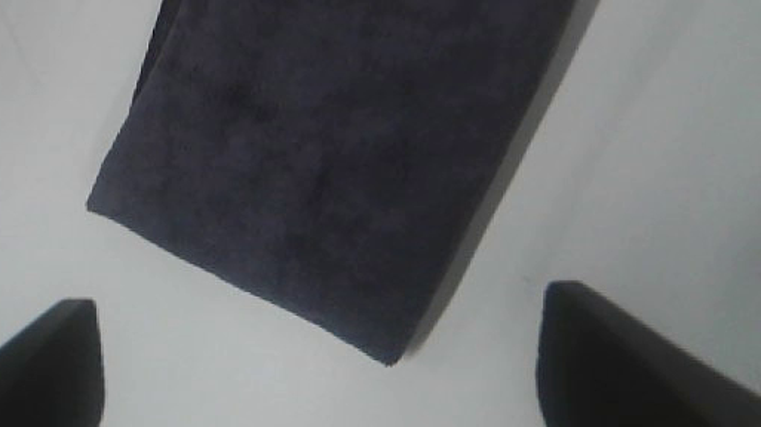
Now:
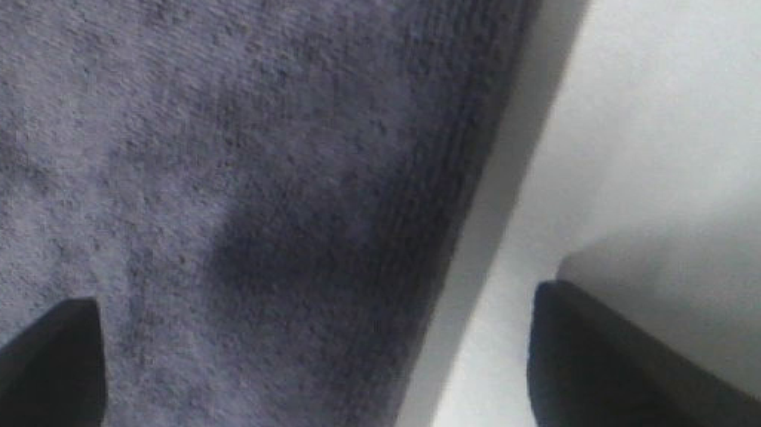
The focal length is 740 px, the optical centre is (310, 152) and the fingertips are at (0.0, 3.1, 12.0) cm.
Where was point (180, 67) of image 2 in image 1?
[379, 57]
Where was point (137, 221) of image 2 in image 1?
[331, 134]
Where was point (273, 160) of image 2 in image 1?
[426, 103]
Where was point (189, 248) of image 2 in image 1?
[365, 146]
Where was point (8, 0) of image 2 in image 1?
[270, 17]
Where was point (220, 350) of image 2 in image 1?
[375, 199]
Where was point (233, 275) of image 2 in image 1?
[392, 157]
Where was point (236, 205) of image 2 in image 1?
[400, 123]
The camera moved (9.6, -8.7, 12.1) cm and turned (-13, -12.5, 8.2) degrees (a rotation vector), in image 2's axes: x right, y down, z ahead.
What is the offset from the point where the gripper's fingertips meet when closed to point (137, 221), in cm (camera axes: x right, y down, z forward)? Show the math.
In image 1: (331, 134)
Lens distortion: small
Without the rotation = (331, 134) rotated by (13, 12.5, -8.2) degrees = (484, -56)
Parallax in x = 484 − 137 = 347 px
Pixels from centre = 484 − 310 = 174 px
Depth = (focal length × move right − pixels from centre × move ahead) / parallax = (740 × 9.6 − 174 × 12.1) / 347 = (7104 − 2105.4) / 347 = 4998.6 / 347 = 14.4 cm
Right of the camera = (x − centre x) × depth / focal length = (137 − 310) × 14.4 / 740 = -3.4 cm
Down from the camera = (y − centre y) × depth / focal length = (221 − 152) × 14.4 / 740 = 1.3 cm
From the fingertips = (right, down, depth) − fingertips = (-3.4, 1.3, 14.4) − (0.0, 3.1, 12.0) = (-3.4, -1.8, 2.4) cm
Would the fingertips close on that exact spot? no
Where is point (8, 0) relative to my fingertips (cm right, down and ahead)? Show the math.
In image 1: (270, 17)
Lens distortion: small
Without the rotation = (270, 17) rotated by (13, 12.5, -8.2) degrees = (402, -174)
Parallax in x = 402 − 8 = 394 px
Pixels from centre = 402 − 310 = 92 px
Depth = (focal length × move right − pixels from centre × move ahead) / parallax = (740 × 9.6 − 92 × 12.1) / 394 = (7104 − 1113.2) / 394 = 5990.8 / 394 = 15.2 cm
Right of the camera = (x − centre x) × depth / focal length = (8 − 310) × 15.2 / 740 = -6.2 cm
Down from the camera = (y − centre y) × depth / focal length = (0 − 152) × 15.2 / 740 = -3.1 cm
From the fingertips = (right, down, depth) − fingertips = (-6.2, -3.1, 15.2) − (0.0, 3.1, 12.0) = (-6.2, -6.2, 3.2) cm
Would the fingertips close on that exact spot? no
